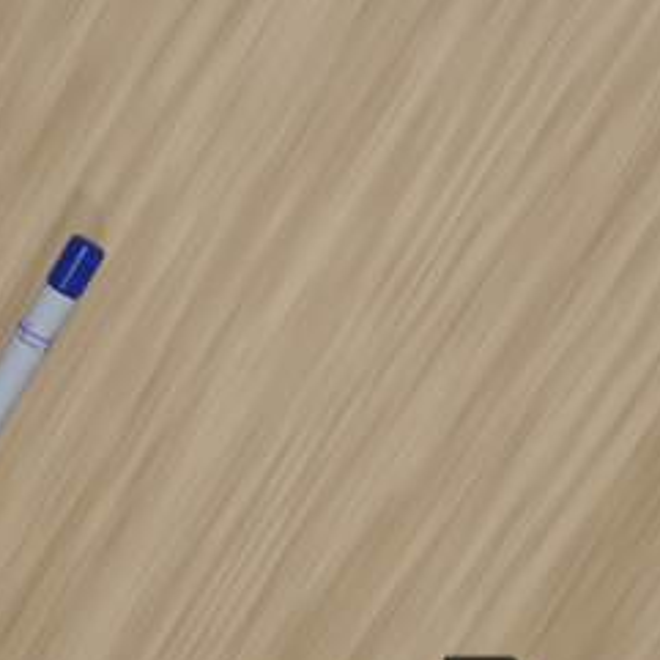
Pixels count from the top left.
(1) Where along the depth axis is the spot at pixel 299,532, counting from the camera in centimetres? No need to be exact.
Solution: 30
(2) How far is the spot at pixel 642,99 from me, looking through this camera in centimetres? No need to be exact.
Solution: 29
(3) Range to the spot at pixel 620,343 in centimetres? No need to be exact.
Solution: 29
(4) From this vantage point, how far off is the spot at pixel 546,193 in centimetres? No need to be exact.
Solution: 29
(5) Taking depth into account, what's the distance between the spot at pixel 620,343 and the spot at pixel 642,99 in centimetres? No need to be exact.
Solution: 6
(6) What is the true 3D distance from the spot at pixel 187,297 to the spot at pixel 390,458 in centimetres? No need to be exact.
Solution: 6
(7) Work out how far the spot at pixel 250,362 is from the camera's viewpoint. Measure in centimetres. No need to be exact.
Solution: 30
